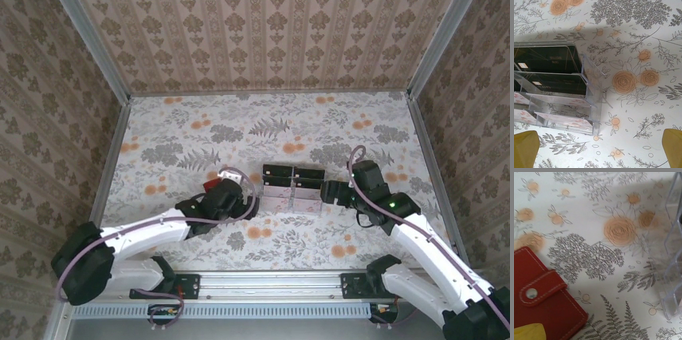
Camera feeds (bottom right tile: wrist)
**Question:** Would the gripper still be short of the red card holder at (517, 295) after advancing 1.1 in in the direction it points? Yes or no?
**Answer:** Yes.

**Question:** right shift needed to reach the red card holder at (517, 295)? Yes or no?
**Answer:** No.

